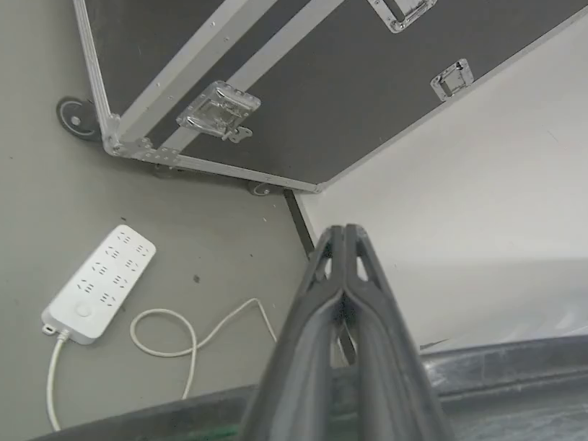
**Question:** Compare the depth of the spot at (187, 381) and the spot at (73, 413). Which is farther?
**Answer:** Between the spot at (187, 381) and the spot at (73, 413), the one lying at greater depth is the spot at (187, 381).

**Question:** Give me the depth of the spot at (71, 99). I need it in inches. A rough figure will do.
**Answer:** Relative to the camera, the spot at (71, 99) sits at a depth of 37 inches.

**Question:** How far from the spot at (71, 99) is the spot at (187, 381), in inches? A rough figure will do.
**Answer:** The straight-line distance between the spot at (187, 381) and the spot at (71, 99) is 29 inches.

**Question:** What is the distance between the camera and the spot at (162, 13), in inches? A rough figure will do.
**Answer:** In camera coordinates, the spot at (162, 13) has a depth of 30 inches.

